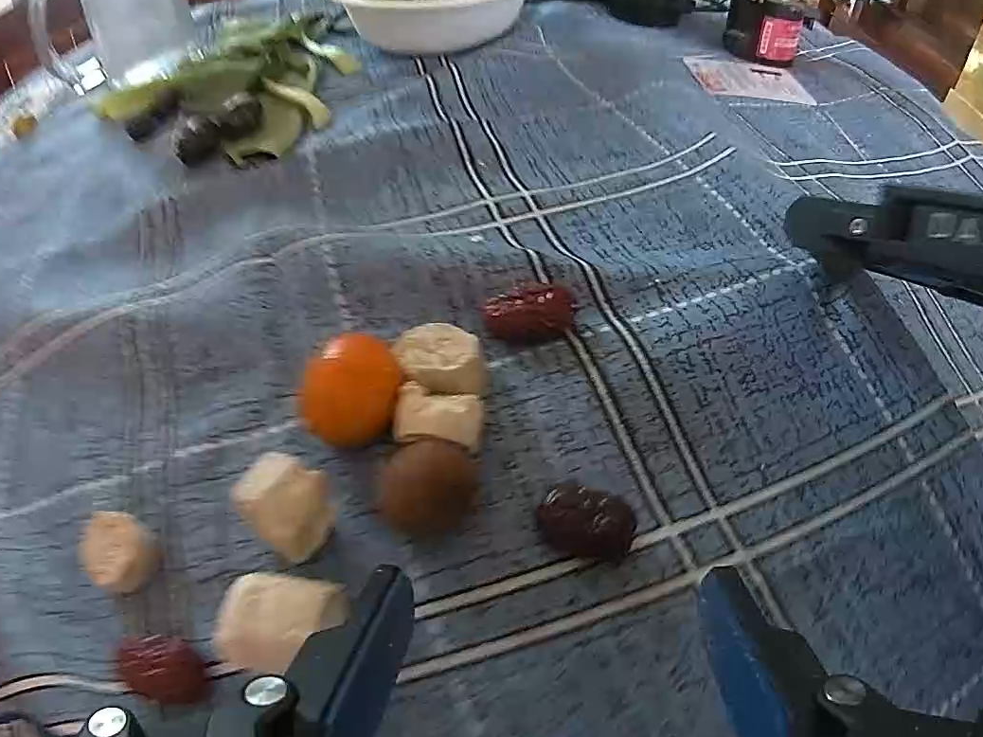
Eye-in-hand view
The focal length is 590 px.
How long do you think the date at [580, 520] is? 2.5 centimetres
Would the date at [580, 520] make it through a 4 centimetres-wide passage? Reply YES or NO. YES
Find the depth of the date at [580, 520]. 14.3 centimetres
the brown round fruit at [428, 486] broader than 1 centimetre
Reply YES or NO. YES
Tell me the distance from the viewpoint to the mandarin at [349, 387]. 14.7 centimetres
